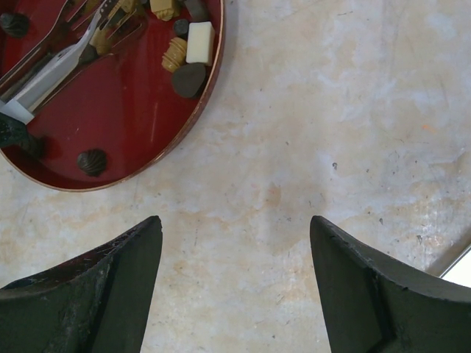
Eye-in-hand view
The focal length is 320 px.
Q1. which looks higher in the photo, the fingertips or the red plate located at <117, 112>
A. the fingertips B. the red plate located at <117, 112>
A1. B

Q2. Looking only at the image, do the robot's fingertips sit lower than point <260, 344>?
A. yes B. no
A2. B

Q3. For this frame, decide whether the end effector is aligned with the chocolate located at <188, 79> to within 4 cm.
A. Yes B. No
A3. B

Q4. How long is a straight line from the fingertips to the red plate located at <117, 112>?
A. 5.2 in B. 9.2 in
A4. B

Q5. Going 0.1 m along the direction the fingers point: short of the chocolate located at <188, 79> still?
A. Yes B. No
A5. A

